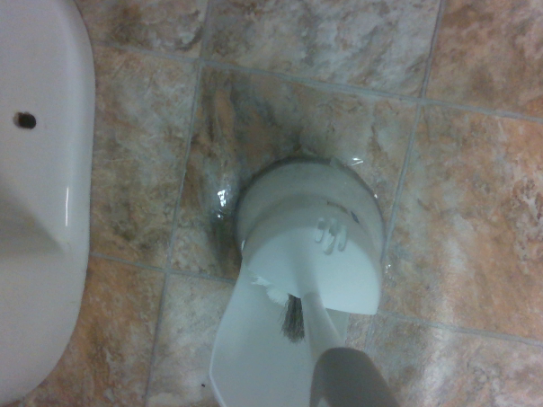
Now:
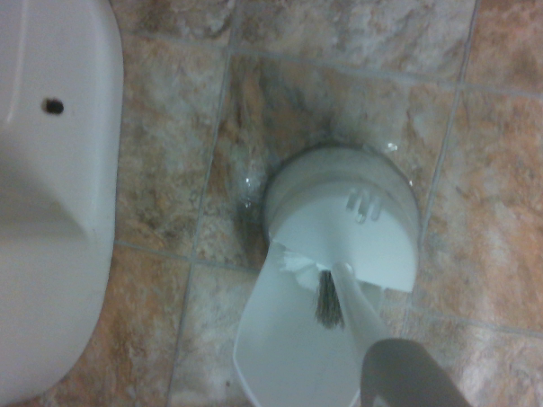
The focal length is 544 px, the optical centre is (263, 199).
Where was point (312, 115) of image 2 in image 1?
[281, 129]
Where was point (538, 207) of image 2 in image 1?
[494, 218]
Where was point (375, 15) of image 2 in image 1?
[341, 31]
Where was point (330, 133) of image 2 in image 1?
[299, 147]
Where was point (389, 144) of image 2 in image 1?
[355, 158]
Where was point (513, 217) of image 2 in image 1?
[471, 226]
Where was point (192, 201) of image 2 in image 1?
[166, 214]
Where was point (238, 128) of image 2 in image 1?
[210, 141]
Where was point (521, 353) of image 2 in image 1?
[478, 352]
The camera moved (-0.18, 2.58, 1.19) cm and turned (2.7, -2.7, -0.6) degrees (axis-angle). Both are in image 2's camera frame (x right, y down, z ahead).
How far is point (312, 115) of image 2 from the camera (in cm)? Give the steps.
Same point in image 1: (281, 129)
Lens distortion: small
Corrected for the turn = (281, 129) rotated by (-2.7, 2.7, 0.6) degrees = (307, 155)
Shift in y = 155 - 115 = 40 px
Pixels from centre = 155 - 199 = -44 px
Depth = (focal length * move down - pixels from centre * move ahead) / shift = (544 * 2.58 - (-44) * 1.19) / 40 = (1403.52 - (-52.36)) / 40 = 1455.88 / 40 = 36.4 cm
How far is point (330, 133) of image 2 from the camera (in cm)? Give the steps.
Same point in image 1: (299, 147)
Lens distortion: small
Corrected for the turn = (299, 147) rotated by (-2.7, 2.7, 0.6) degrees = (325, 173)
Shift in y = 173 - 133 = 40 px
Pixels from centre = 173 - 199 = -26 px
Depth = (focal length * move down - pixels from centre * move ahead) / shift = (544 * 2.58 - (-26) * 1.19) / 40 = (1403.52 - (-30.94)) / 40 = 1434.46 / 40 = 35.9 cm
